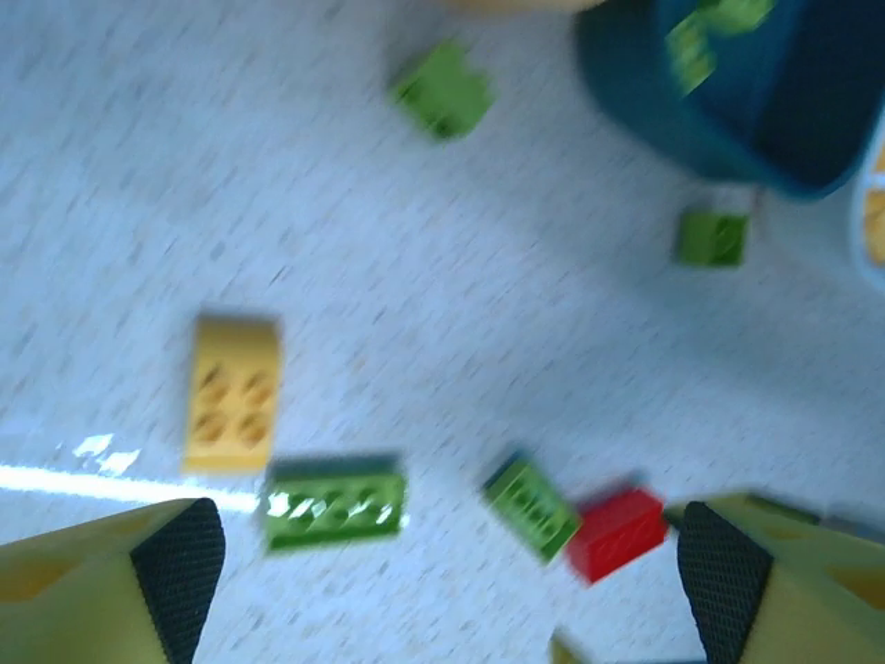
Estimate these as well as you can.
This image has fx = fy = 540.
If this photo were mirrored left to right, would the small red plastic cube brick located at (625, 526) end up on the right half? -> no
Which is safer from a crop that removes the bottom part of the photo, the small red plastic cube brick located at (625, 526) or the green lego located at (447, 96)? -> the green lego
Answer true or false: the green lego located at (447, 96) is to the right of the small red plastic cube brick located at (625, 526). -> false
